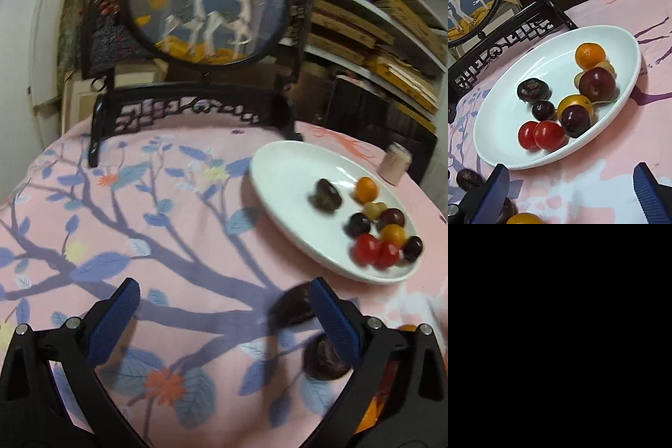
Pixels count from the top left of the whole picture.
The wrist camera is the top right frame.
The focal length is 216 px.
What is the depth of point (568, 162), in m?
0.216
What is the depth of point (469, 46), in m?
1.329
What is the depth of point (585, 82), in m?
0.220
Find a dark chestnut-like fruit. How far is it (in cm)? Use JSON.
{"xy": [533, 89], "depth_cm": 29.3}
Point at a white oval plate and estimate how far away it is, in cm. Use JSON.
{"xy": [505, 127], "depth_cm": 30.7}
